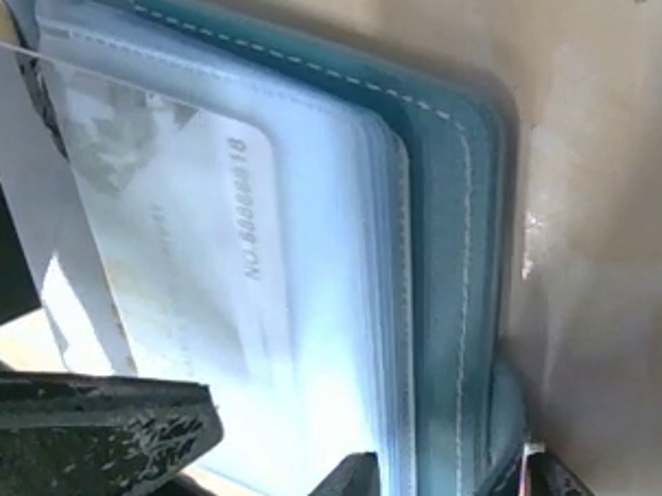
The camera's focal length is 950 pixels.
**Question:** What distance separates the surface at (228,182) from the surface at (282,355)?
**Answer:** 3.1 centimeters

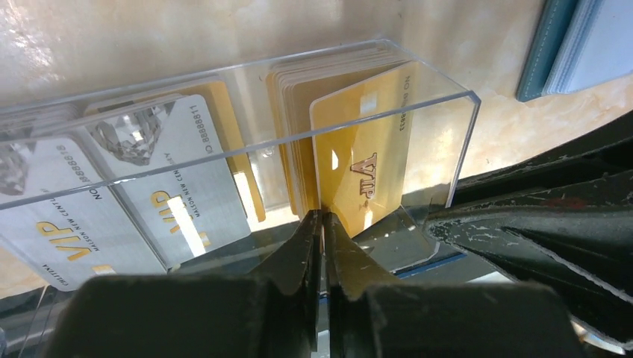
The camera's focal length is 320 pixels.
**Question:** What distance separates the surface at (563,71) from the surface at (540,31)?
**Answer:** 2.8 centimeters

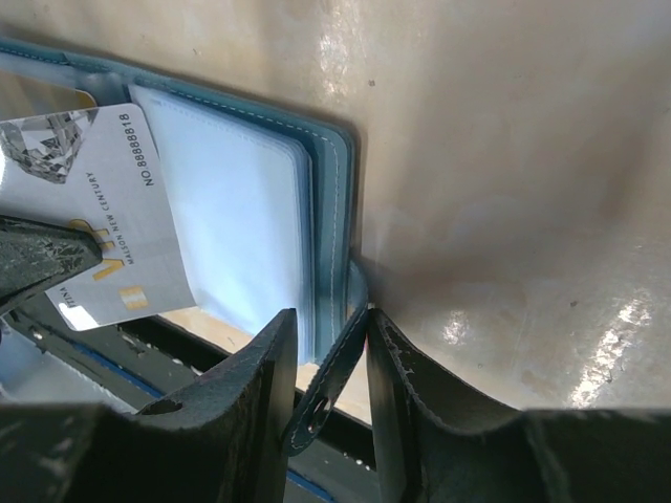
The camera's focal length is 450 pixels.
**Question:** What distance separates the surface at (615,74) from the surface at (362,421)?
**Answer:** 18.3 centimeters

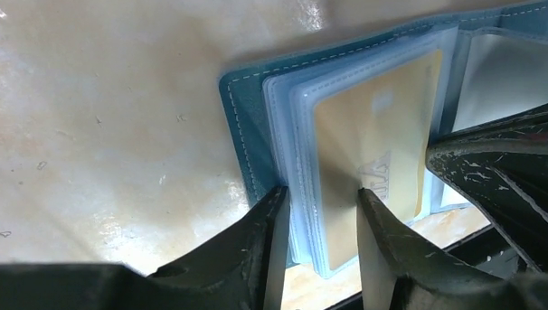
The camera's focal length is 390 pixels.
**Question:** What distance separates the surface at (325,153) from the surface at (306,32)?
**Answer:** 3.9 centimeters

